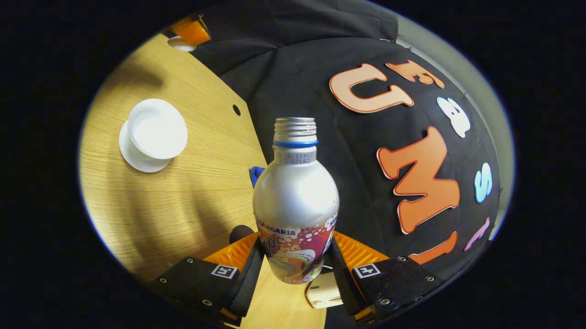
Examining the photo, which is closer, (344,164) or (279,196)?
(279,196)

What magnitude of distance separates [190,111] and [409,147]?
2.057 feet

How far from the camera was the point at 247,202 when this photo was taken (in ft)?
1.045

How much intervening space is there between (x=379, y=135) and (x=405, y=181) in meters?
0.185

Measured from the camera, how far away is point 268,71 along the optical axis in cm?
50.9

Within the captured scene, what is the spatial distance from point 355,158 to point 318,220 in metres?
0.398

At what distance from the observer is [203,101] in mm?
319

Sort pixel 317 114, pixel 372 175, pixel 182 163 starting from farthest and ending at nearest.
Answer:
pixel 317 114, pixel 372 175, pixel 182 163

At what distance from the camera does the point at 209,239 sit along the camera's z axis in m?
0.173

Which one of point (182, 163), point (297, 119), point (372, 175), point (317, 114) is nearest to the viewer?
point (297, 119)

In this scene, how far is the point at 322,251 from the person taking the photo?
4.03 inches

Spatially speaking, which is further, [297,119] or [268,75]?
[268,75]

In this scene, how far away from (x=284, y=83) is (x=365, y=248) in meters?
0.611

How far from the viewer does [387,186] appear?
15.15 inches

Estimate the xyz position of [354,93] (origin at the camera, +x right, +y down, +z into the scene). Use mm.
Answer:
(222, -313, 448)

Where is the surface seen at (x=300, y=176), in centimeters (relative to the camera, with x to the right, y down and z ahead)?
(0.4, 0.5, 8.8)

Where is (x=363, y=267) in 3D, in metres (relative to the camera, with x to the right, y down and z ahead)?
(0.043, 0.070, 0.064)

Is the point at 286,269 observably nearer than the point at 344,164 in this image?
Yes

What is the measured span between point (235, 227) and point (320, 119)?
0.457 metres

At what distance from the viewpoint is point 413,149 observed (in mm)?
361

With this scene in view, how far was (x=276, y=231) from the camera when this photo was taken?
86 mm

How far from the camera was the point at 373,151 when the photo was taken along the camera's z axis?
0.412 metres

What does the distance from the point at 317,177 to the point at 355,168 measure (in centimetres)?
38.4
